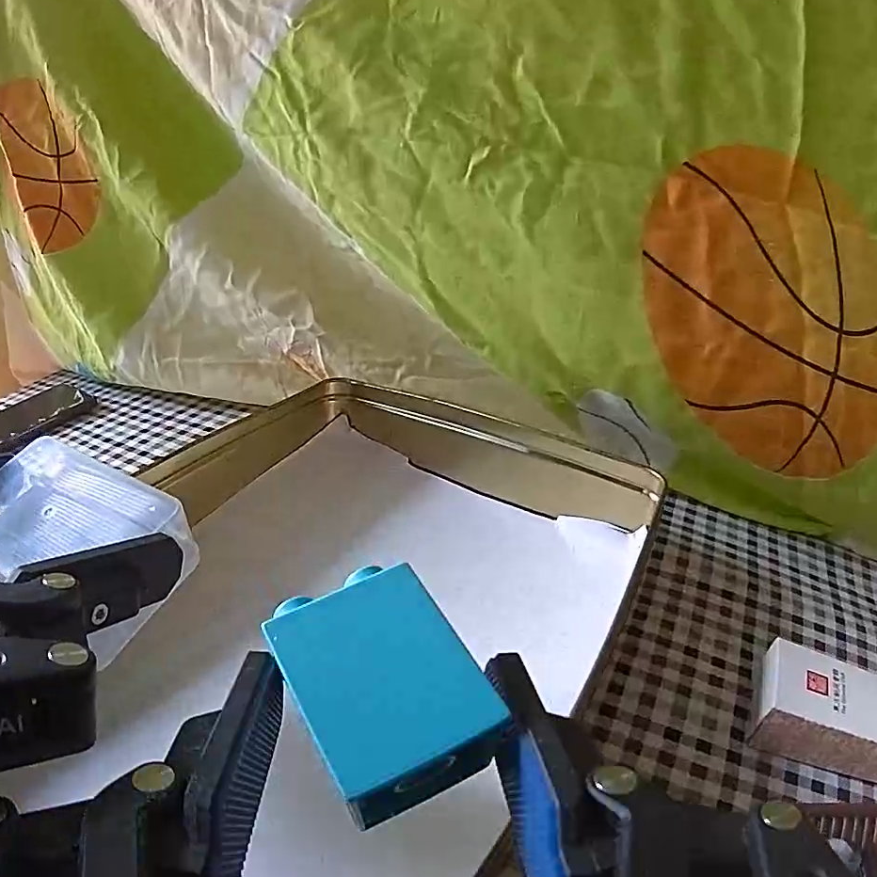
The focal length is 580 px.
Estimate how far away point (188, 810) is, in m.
0.072
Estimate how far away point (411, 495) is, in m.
0.308
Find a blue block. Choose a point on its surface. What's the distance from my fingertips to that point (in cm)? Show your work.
Where the fingertips would meet: at (384, 676), depth: about 12.9 cm
Blue block: at (401, 713), depth: about 9.3 cm
Forward = object depth - fingertip depth = 9.3 - 12.9 = -3.6 cm
Right of the fingertips: about 0.3 cm
Down from the fingertips: about -0.4 cm
Straight-line distance = sqrt(forward^2 + right^2 + down^2) = sqrt((-3.6)^2 + 0.3^2 + (-0.4)^2) = 3.6 cm
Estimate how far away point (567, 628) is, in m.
0.231
